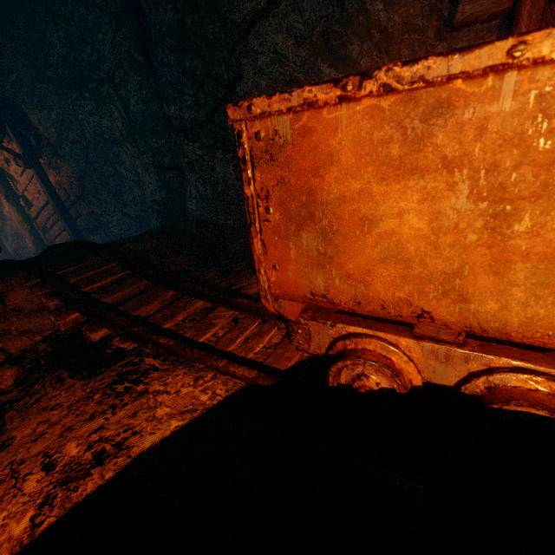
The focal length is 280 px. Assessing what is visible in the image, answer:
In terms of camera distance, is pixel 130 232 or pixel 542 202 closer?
pixel 542 202

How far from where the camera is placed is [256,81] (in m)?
3.76

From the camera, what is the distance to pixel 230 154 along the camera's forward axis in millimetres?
4355

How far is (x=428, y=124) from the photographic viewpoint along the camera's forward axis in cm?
66

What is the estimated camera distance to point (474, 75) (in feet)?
1.90

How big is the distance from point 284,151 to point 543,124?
60 centimetres

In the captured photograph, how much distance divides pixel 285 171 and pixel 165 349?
5.53 ft

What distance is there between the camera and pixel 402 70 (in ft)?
2.08

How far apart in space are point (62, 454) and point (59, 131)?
295 inches

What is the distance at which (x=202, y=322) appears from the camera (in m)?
2.39

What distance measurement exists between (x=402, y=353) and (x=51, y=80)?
8.04 m

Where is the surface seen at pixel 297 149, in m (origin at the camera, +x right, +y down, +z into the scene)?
(0.06, -0.39, 0.84)

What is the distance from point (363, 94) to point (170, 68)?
474cm

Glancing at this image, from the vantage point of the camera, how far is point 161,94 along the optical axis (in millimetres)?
4512

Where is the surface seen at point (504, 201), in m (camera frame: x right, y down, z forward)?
(0.53, -0.18, 0.65)

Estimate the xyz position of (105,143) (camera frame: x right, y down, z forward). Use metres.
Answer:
(-3.58, -2.79, 5.77)

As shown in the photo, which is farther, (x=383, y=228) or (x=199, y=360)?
(x=199, y=360)

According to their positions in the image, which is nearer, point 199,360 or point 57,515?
point 57,515

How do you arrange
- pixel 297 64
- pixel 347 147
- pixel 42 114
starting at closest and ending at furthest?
pixel 347 147
pixel 297 64
pixel 42 114

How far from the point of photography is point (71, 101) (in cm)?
568

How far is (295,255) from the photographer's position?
100cm

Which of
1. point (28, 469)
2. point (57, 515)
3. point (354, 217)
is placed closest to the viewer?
point (354, 217)

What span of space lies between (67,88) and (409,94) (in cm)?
739
